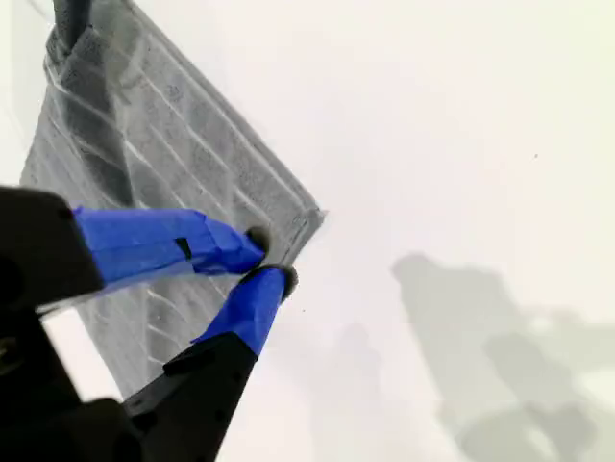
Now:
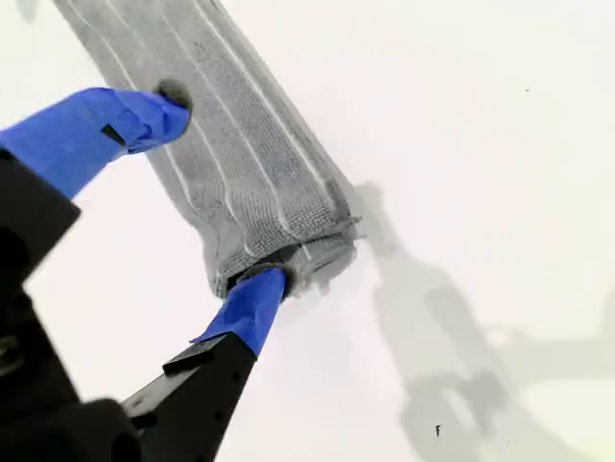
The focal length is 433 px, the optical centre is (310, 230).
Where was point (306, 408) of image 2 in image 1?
out of view
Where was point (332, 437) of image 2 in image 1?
out of view
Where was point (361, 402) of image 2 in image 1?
out of view
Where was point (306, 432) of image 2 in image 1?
out of view
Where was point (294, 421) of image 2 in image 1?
out of view
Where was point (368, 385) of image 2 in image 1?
out of view
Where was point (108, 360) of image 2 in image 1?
out of view
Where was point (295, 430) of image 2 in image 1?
out of view
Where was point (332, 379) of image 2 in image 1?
out of view
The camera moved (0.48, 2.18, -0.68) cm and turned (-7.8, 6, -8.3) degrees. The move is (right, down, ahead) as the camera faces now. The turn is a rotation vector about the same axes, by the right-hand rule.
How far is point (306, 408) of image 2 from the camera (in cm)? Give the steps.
In image 1: out of view, so can't triangulate
Depth by eye ≈ 21.9 cm
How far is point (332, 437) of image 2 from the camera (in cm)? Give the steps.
In image 1: out of view, so can't triangulate
Depth by eye ≈ 21.3 cm
